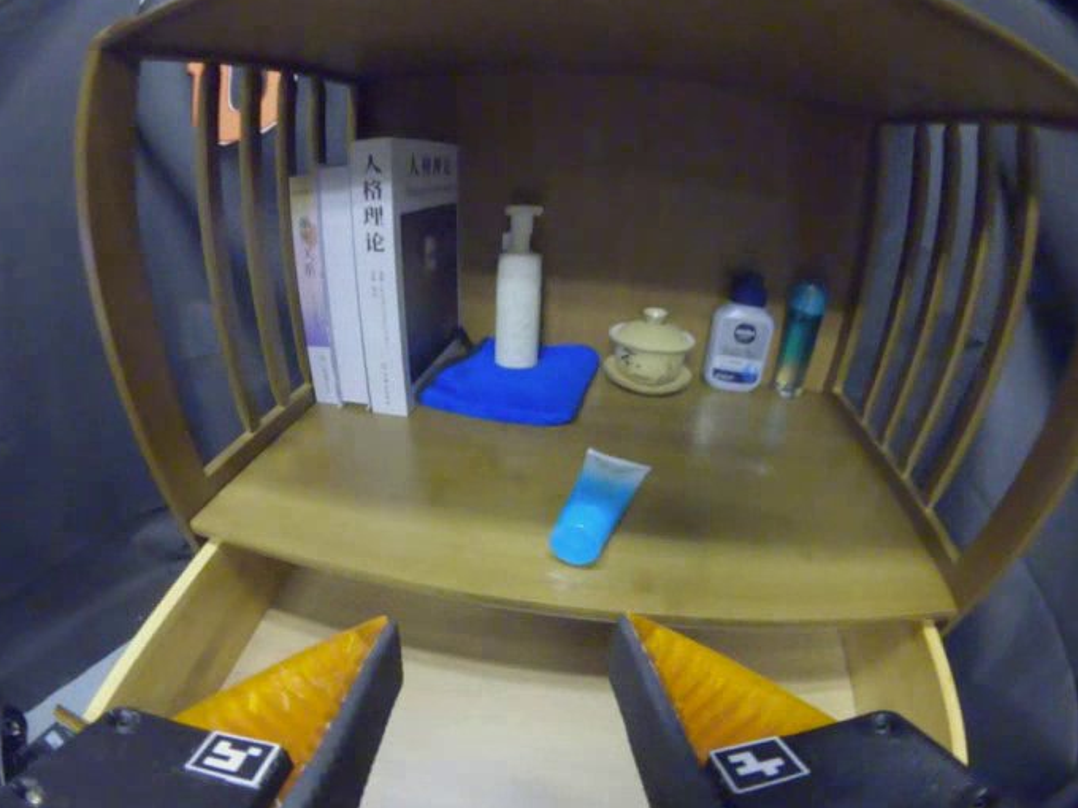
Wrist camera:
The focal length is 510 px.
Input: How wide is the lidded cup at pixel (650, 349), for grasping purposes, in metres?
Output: 0.072 m.
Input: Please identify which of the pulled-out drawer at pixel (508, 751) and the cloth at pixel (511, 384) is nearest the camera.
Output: The pulled-out drawer.
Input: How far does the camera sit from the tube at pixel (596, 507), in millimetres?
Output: 288 mm.
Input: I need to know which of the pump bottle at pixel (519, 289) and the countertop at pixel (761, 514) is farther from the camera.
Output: The pump bottle.
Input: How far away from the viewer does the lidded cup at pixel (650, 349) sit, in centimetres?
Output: 44.0 cm.
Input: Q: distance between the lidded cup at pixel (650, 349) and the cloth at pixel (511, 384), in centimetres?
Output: 13.1 cm.
